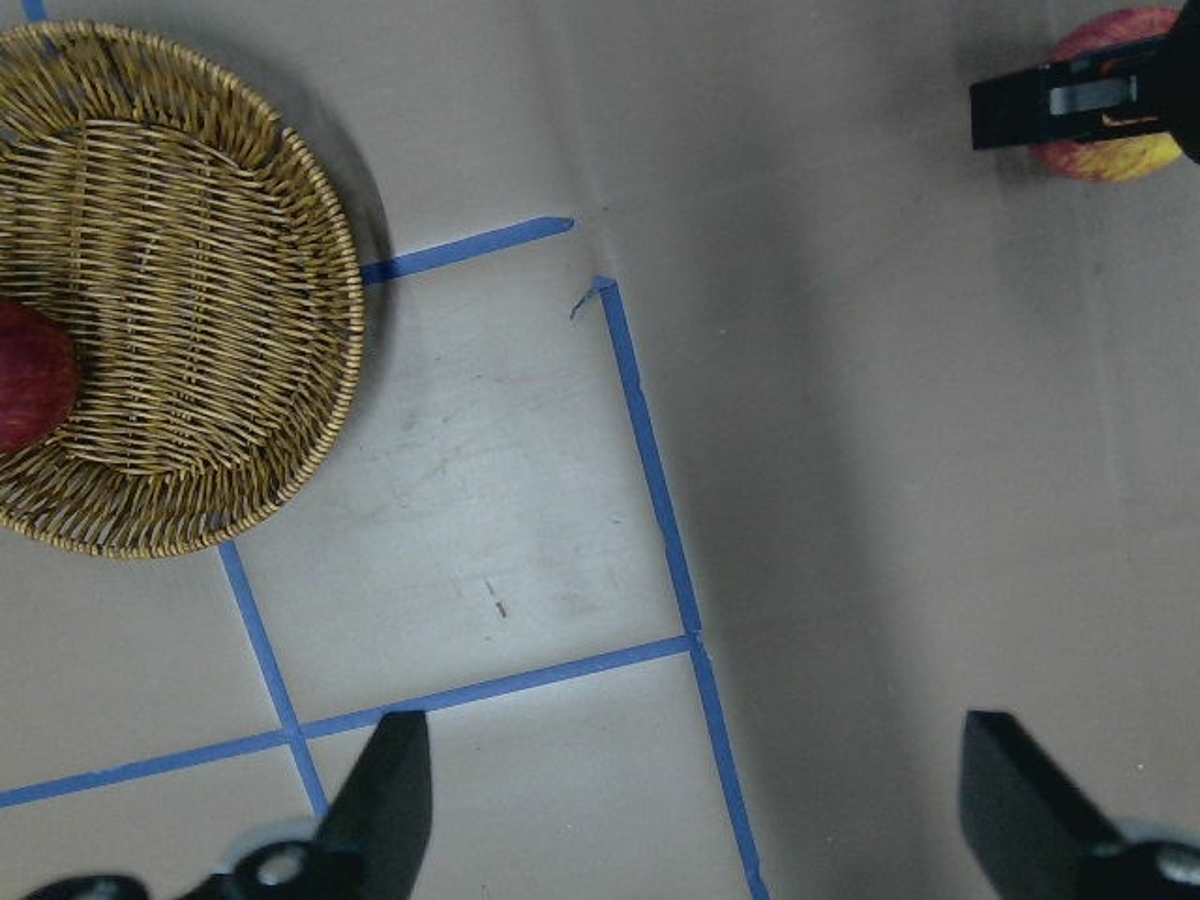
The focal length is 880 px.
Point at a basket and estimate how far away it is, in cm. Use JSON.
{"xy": [173, 224], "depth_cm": 42.5}
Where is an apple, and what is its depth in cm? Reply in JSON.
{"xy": [40, 374], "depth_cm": 39.9}
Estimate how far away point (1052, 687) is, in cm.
48.2
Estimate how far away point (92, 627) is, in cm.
48.0
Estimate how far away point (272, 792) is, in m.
0.503
